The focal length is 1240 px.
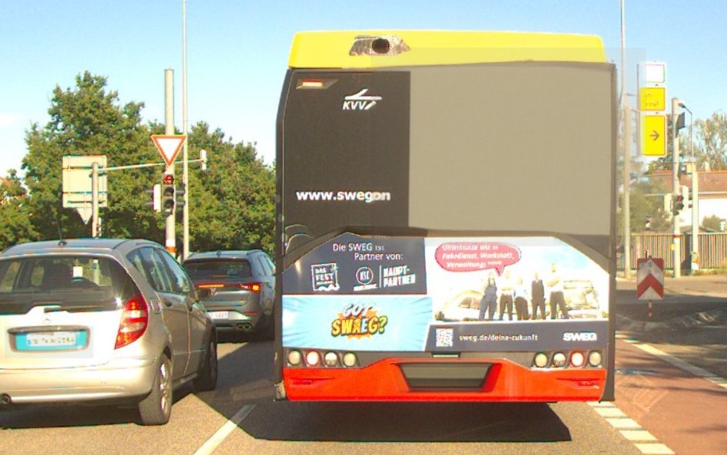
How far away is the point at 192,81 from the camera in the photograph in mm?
30326

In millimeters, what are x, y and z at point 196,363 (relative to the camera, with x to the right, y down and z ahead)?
(-1618, 1262, 12208)

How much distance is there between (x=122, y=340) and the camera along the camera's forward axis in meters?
10.6

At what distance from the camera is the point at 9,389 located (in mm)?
10480

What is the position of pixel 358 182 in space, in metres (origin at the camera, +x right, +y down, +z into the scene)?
(-0.03, -0.32, 9.04)

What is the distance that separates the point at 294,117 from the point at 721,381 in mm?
7023

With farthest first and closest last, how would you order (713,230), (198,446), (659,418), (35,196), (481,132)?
(35,196)
(713,230)
(659,418)
(198,446)
(481,132)

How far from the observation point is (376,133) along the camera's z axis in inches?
356

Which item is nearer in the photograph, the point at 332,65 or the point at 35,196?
the point at 332,65

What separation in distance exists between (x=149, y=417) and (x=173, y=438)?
2.21 feet

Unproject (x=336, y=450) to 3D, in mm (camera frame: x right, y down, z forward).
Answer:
(-204, 1600, 9344)

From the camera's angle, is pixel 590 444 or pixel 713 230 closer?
pixel 590 444

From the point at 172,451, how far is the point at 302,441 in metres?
1.01

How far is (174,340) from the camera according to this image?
11.1 m

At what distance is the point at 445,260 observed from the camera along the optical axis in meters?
9.01

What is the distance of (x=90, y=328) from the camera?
1046 centimetres

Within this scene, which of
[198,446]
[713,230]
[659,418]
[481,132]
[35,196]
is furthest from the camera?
[35,196]

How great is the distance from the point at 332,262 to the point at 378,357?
2.42 ft

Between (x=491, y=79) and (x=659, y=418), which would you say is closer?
(x=491, y=79)

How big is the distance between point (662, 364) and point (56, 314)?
8389 mm

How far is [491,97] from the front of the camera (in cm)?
895

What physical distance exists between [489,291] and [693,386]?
542 cm

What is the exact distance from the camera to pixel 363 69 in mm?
9125
